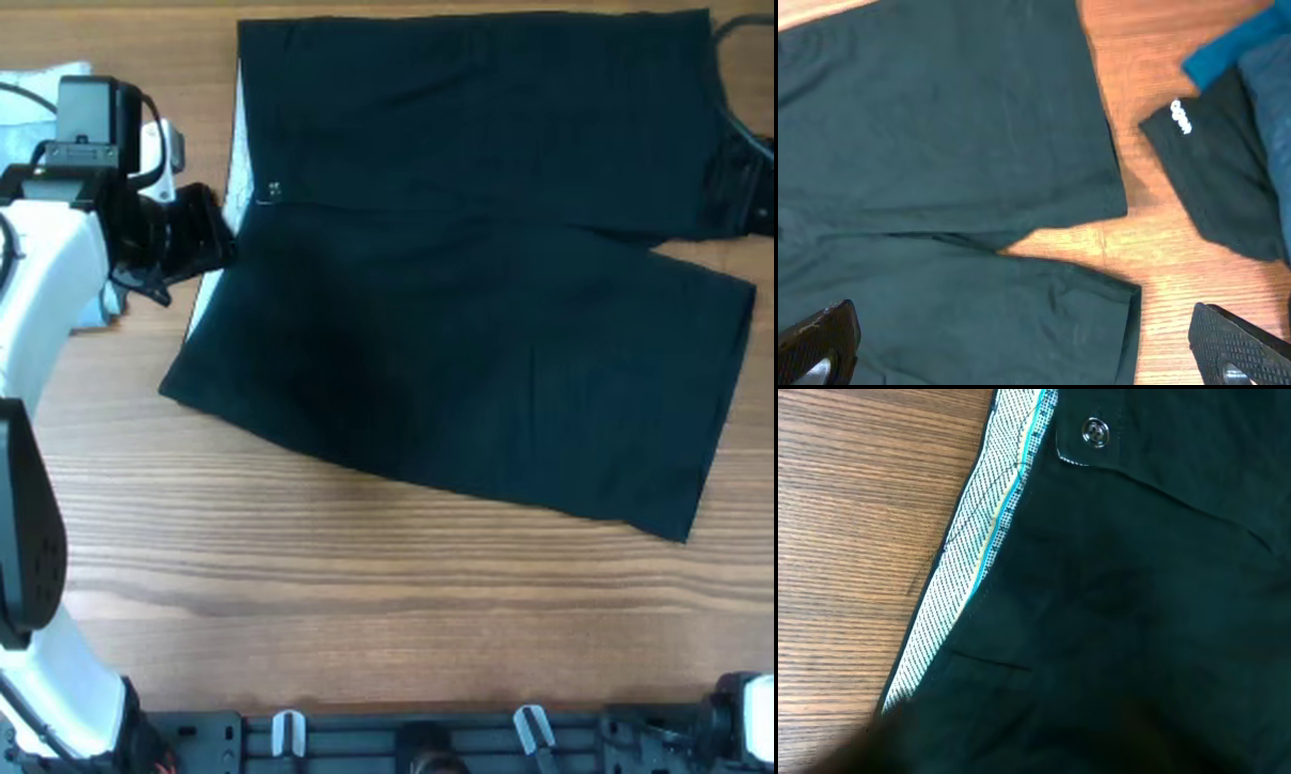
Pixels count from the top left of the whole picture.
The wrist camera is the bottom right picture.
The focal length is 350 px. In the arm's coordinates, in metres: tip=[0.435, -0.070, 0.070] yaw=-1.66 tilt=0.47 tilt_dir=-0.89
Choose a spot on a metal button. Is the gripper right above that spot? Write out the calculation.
Metal button: at (1095, 432)
Spot straight below the gripper: (966, 632)
Offset right in the image ≈ 0.066 m
Offset up in the image ≈ 0.097 m
Image right, in the arm's axes = (cos(yaw), sin(yaw)) = (cos(-1.66), sin(-1.66)) = (-0.089, -0.996)
Image up, in the arm's axes = (-sin(yaw), cos(yaw)) = (0.996, -0.089)
Move = offset right × image right + offset up × image up = 0.066 × (-0.089, -0.996) + 0.097 × (0.996, -0.089) = (0.091, -0.074) m
Target = tip + move = (0.435, -0.070) + (0.091, -0.074) = (0.526, -0.144) m
Distance to move = √(0.091² + (-0.074)²) = 0.117 m
Lined up (within 0.02 m)? 0.117 ≥ 0.02, so no
